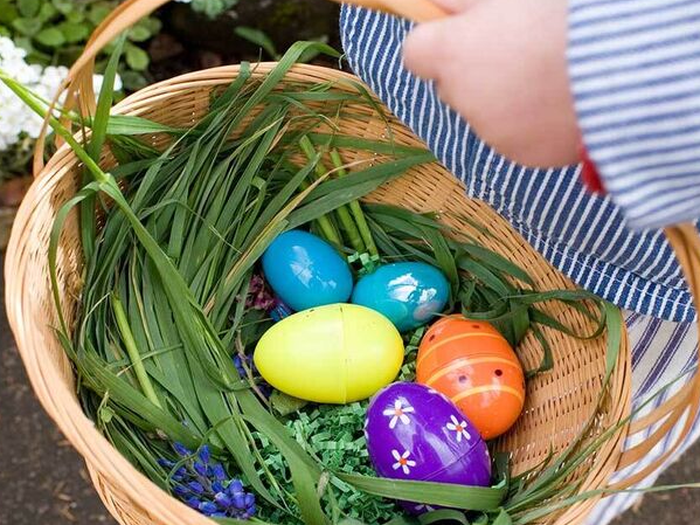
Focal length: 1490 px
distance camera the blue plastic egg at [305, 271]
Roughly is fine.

Approximately 637 millimeters.

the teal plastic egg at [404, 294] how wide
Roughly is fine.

It's about 29 millimeters across.

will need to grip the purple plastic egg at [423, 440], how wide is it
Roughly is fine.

46 millimeters or so.

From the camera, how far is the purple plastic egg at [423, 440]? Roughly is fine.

585 millimeters from the camera.

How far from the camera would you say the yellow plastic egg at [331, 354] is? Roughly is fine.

Somewhere near 609 millimeters.

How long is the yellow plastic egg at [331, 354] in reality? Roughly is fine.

Around 62 millimeters long.

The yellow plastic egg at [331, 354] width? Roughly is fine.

Probably around 40 millimeters.

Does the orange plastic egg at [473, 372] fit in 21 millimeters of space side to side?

No

